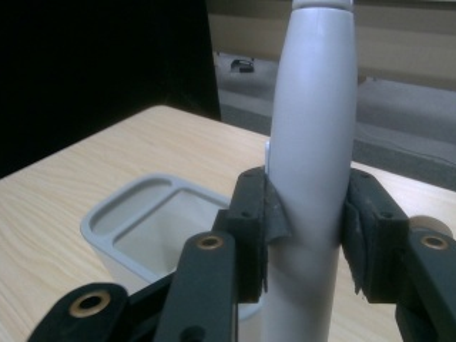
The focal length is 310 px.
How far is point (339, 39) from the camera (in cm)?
8.4
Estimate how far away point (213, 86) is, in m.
1.241
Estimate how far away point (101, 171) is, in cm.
45.1
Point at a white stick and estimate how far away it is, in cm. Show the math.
Pixel: (315, 90)
Edges: (270, 167), (348, 174)
Size in the image = sqrt((348 - 270)^2 + (174 - 167)^2) = 78 px
Real size ≈ 2.3 cm
Depth = focal length * real size / size in the image = 310 * 2.3 / 78 = 9.1 cm
